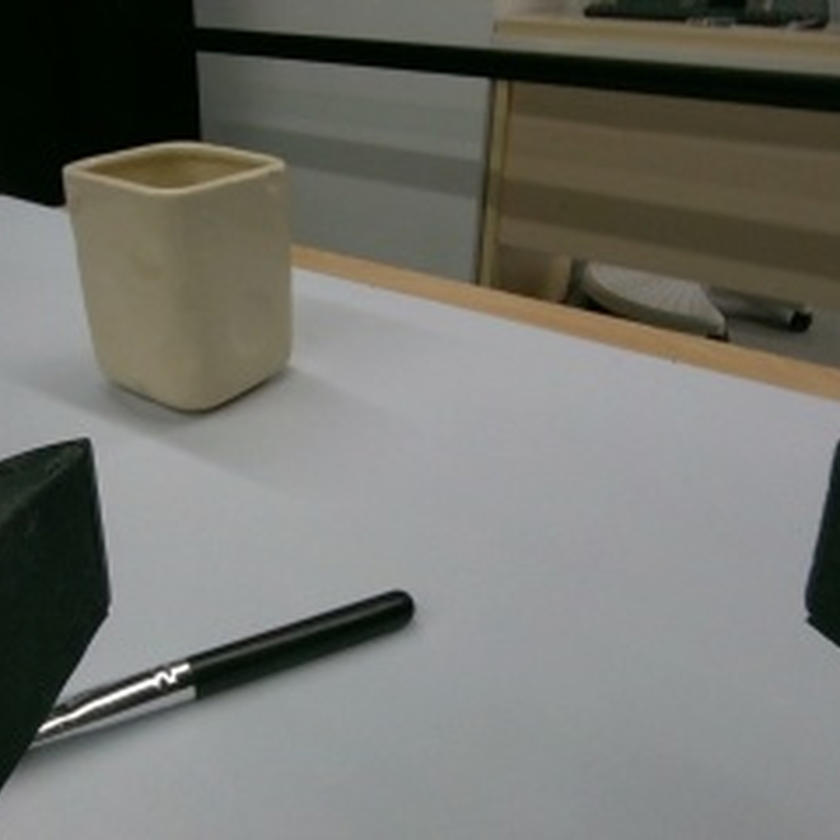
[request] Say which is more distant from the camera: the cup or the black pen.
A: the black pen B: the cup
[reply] B
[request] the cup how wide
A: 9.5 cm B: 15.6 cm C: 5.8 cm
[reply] A
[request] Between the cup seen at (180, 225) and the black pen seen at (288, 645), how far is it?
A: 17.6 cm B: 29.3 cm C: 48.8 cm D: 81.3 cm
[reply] A
